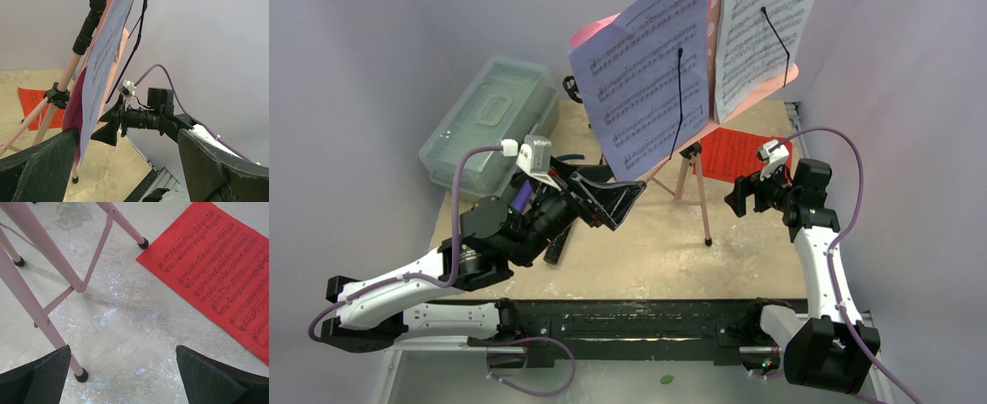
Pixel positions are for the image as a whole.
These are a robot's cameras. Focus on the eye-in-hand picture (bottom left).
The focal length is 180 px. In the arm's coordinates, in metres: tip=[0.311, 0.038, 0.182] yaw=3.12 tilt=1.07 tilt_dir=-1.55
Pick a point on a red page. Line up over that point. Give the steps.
Red page: pixel (230, 278)
Where the gripper would land: (131, 359)
Error right in the image ≈ 0.188 m
Error up in the image ≈ 0.142 m
Image right, in the arm's axes = (cos(yaw), sin(yaw)) = (cos(3.12), sin(3.12)) = (-1.000, 0.022)
Image up, in the arm's axes = (-sin(yaw), cos(yaw)) = (-0.022, -1.000)
Move = error right × image right + error up × image up = 0.188 × (-1.000, 0.022) + 0.142 × (-0.022, -1.000) = (-0.191, -0.138) m
New position = tip + move = (0.311, 0.038) + (-0.191, -0.138) = (0.120, -0.100) m
Distance to move = √((-0.191)² + (-0.138)²) = 0.236 m
Lined up before moving (within 0.02 m)? 0.236 ≥ 0.02, so no
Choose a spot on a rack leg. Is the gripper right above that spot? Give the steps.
Rack leg: pixel (19, 284)
Where the gripper would land: (131, 359)
Error right in the image ≈ -0.080 m
Error up in the image ≈ 0.050 m
Image right, in the arm's axes = (cos(yaw), sin(yaw)) = (cos(3.12), sin(3.12)) = (-1.000, 0.022)
Image up, in the arm's axes = (-sin(yaw), cos(yaw)) = (-0.022, -1.000)
Move = error right × image right + error up × image up = -0.080 × (-1.000, 0.022) + 0.050 × (-0.022, -1.000) = (0.079, -0.052) m
New position = tip + move = (0.311, 0.038) + (0.079, -0.052) = (0.390, -0.014) m
Distance to move = √(0.079² + (-0.052)²) = 0.095 m
Lined up (within 0.02 m)? 0.095 ≥ 0.02, so no
